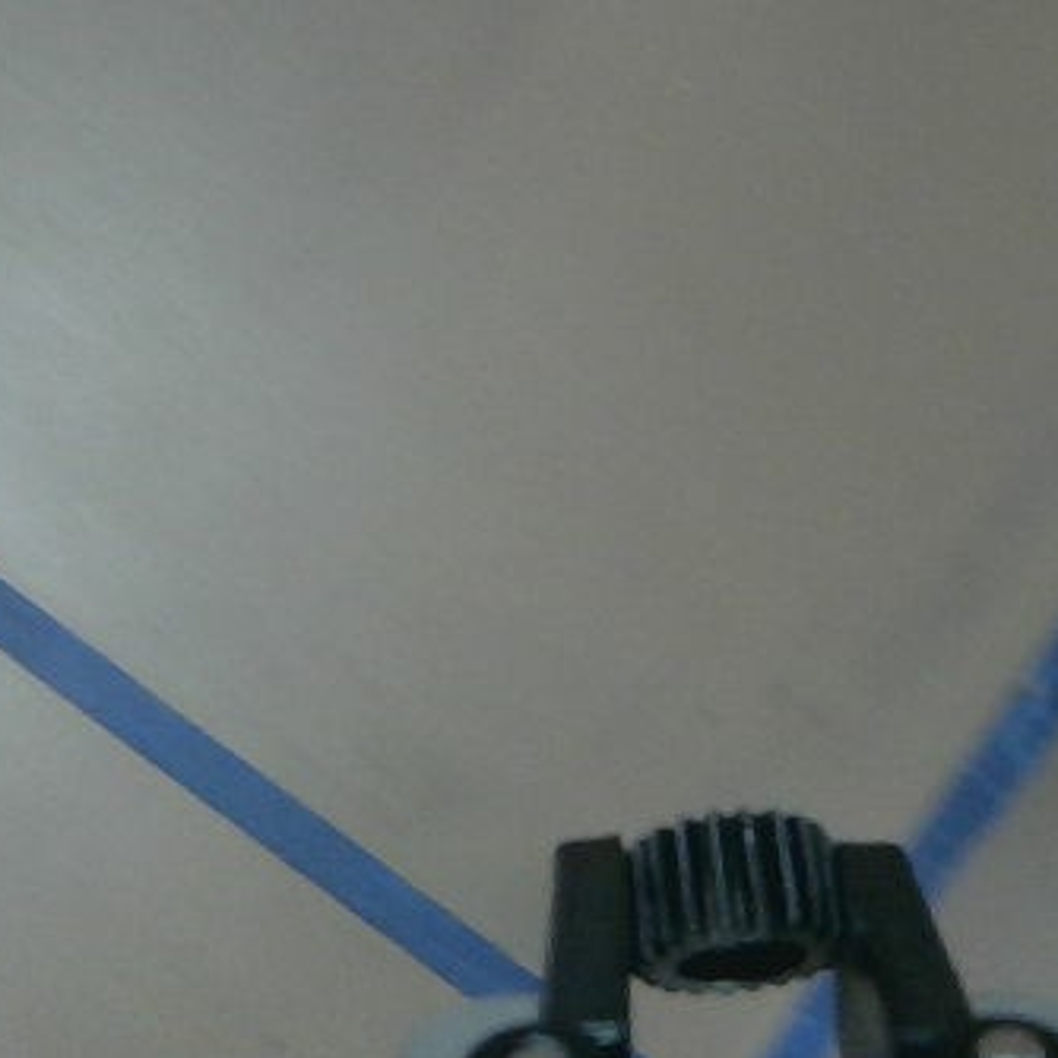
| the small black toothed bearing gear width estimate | 19 millimetres |
